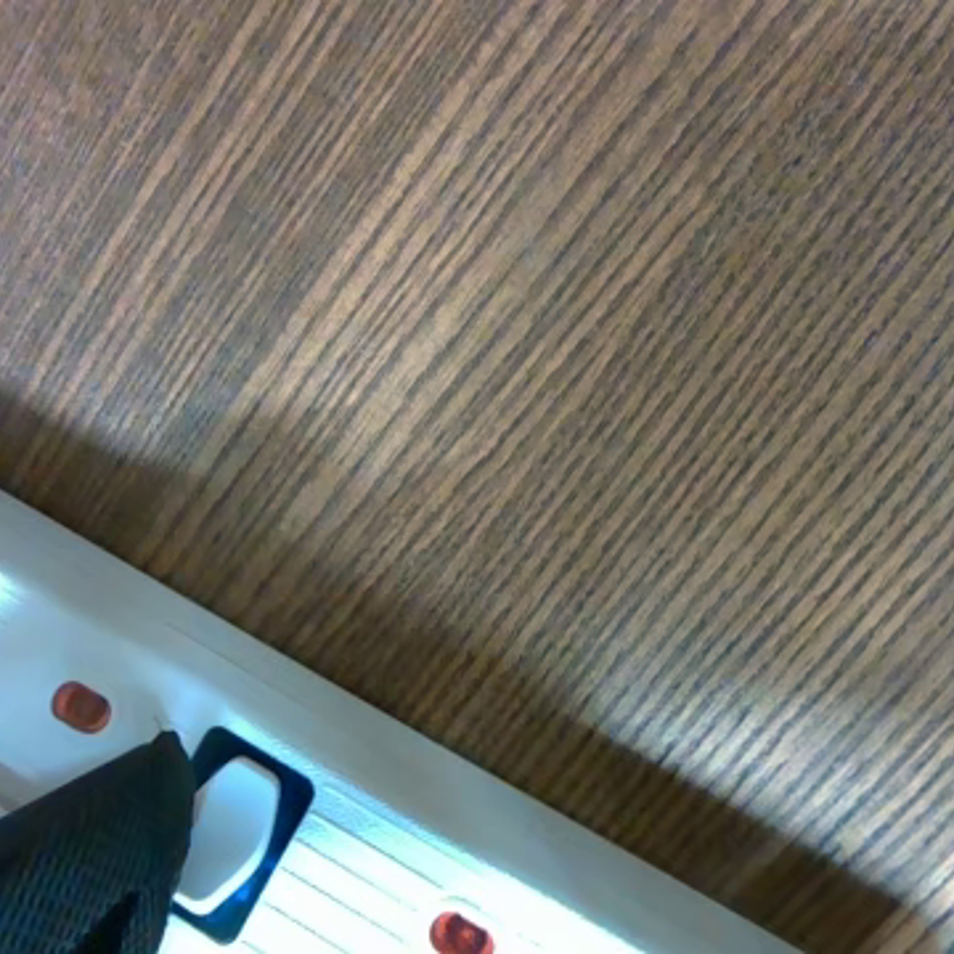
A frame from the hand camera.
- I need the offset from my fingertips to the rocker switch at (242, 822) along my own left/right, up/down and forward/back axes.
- 4.3 cm to the left; 0.9 cm down; 0.4 cm forward
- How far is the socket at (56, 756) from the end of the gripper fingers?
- 6.8 cm
